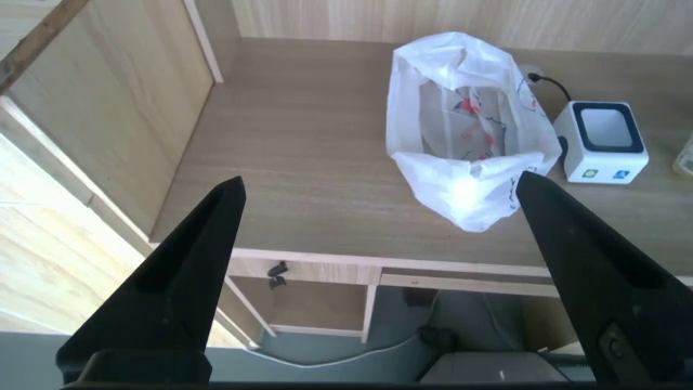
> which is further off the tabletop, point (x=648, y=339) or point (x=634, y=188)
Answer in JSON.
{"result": "point (x=648, y=339)"}
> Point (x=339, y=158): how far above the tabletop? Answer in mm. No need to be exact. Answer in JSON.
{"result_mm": 0}
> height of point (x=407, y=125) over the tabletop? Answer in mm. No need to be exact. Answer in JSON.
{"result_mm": 58}
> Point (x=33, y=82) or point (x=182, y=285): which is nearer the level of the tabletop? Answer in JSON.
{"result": "point (x=33, y=82)"}
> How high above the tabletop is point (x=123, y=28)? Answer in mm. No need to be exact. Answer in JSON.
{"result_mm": 200}
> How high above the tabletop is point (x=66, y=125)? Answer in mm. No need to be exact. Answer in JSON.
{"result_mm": 189}
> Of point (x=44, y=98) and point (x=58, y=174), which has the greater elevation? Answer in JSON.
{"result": "point (x=44, y=98)"}
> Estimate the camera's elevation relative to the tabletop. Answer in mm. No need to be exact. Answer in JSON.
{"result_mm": 439}
